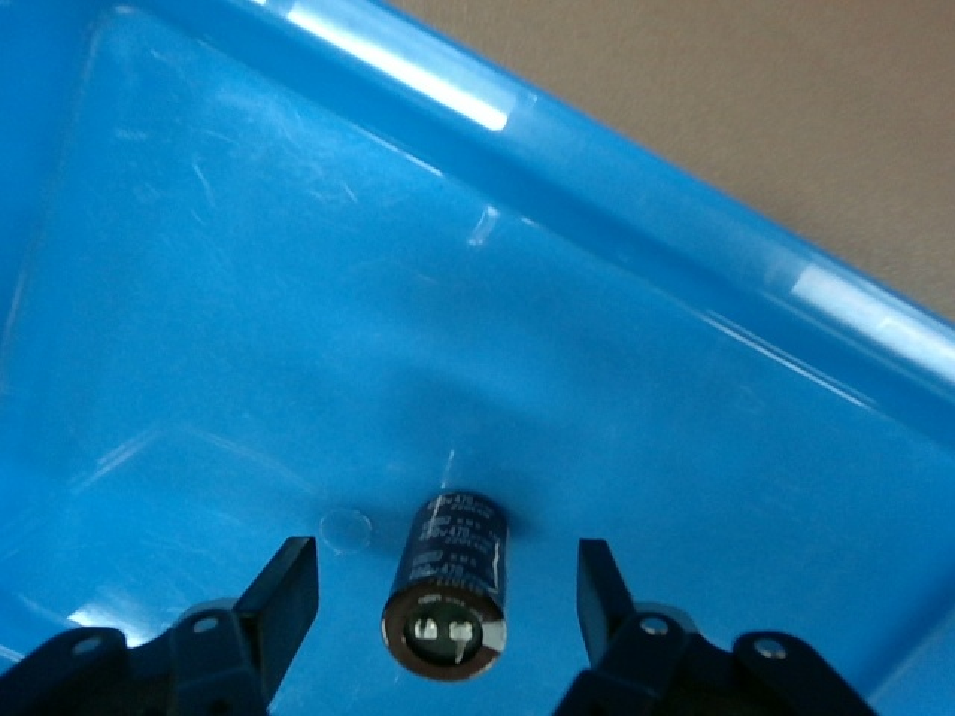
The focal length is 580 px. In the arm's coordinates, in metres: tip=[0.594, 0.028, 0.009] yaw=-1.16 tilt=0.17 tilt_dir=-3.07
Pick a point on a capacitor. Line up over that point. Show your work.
Capacitor: at (448, 585)
Spot straight below the gripper: (446, 583)
Error right in the picture ≈ 0.004 m
Error up in the picture ≈ 0.018 m
Picture right, in the arm's axes = (cos(yaw), sin(yaw)) = (cos(-1.16), sin(-1.16)) = (0.399, -0.917)
Picture up, in the arm's axes = (-sin(yaw), cos(yaw)) = (0.917, 0.399)
Move = error right · picture right + error up · picture up = 0.004 · (0.399, -0.917) + 0.018 · (0.917, 0.399) = (0.018, 0.004) m
Goal = tip + move = (0.594, 0.028) + (0.018, 0.004) = (0.612, 0.032) m
Length of the move = √(0.018² + 0.004²) = 0.018 m
Lined up to begin with (within 0.02 m)? 0.018 < 0.02, so yes
